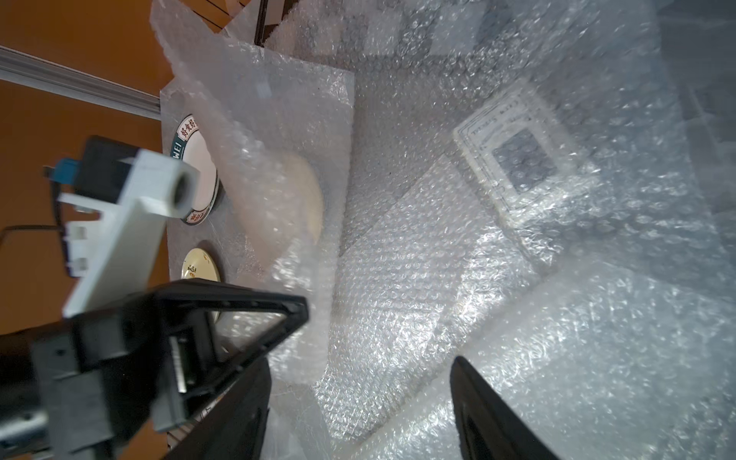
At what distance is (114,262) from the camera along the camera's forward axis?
14.0 centimetres

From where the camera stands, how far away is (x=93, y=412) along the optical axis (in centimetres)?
10.9

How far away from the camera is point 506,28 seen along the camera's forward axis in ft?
0.650

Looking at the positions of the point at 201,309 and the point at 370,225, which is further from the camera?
the point at 370,225

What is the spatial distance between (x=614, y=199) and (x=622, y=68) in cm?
8.6

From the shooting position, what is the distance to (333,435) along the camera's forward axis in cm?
33.8

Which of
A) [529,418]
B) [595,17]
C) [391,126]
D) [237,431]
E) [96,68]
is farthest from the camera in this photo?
[96,68]

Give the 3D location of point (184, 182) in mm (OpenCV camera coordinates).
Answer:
(-114, -26, 167)

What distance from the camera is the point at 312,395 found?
361 mm

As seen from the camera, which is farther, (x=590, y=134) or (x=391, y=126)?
(x=391, y=126)

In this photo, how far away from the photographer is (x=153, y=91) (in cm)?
64.9

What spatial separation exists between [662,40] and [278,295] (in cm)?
29.8

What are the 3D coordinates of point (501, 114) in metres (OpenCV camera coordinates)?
(0.116, -0.085, 0.211)

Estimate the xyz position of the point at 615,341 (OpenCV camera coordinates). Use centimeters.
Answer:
(18.3, 7.7, 18.4)

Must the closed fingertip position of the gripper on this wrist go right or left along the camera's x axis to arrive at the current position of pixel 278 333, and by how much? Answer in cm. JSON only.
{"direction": "left", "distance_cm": 5.3}

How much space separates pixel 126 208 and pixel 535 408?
0.319m

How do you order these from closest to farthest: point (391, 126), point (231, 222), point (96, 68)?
point (391, 126) < point (231, 222) < point (96, 68)

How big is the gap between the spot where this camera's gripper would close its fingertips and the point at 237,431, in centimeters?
4.2

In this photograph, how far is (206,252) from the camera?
1.630ft

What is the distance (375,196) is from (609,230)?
20.0 cm

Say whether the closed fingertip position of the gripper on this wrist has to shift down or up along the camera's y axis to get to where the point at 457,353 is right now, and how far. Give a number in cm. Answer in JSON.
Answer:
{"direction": "down", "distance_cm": 6.3}

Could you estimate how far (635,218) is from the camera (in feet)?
0.581

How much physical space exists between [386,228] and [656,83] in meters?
0.226

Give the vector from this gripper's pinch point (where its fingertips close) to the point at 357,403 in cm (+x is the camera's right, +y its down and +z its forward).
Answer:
(-0.5, 15.2, 22.1)

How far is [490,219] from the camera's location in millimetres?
215

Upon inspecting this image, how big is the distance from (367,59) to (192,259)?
0.494 meters
